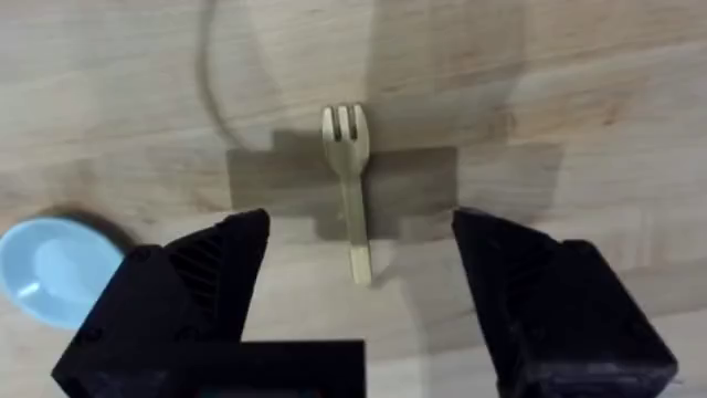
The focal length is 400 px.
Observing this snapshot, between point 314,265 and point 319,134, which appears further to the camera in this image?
point 314,265

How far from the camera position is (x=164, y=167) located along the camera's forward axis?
0.230m

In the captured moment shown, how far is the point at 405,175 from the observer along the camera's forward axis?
0.235m

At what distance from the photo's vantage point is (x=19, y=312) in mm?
268

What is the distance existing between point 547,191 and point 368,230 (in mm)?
110

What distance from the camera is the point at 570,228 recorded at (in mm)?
252

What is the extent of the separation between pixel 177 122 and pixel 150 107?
15mm

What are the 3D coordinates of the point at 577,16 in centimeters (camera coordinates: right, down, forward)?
(11.0, -9.0, 20.4)

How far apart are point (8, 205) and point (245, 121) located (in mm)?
152

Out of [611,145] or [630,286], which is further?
[630,286]

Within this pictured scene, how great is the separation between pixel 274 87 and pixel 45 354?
0.252 metres

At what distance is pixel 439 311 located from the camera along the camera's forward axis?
27.5cm

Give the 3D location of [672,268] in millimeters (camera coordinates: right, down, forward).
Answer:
(206, 49, 265)

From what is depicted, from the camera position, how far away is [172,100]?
21.6cm

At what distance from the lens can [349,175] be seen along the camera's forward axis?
9.04 inches

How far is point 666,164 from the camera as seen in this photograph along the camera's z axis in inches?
9.30

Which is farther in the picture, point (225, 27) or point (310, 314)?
point (310, 314)
